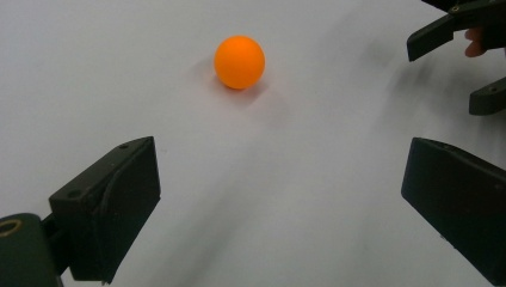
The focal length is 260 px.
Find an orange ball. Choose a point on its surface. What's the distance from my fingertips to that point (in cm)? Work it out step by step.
Where the fingertips would meet: pixel (276, 148), depth ≈ 11.2 cm
Orange ball: pixel (239, 59), depth ≈ 19.0 cm
Forward = object depth - fingertip depth = 19.0 - 11.2 = 7.8 cm
Right of the fingertips ≈ -2.0 cm
Down from the fingertips ≈ -6.4 cm
Straight-line distance = sqrt(forward^2 + right^2 + down^2) = sqrt(7.8^2 + (-2.0)^2 + (-6.4)^2) = 10.3 cm
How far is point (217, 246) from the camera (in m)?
0.150
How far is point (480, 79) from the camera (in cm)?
29.0
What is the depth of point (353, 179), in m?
0.192
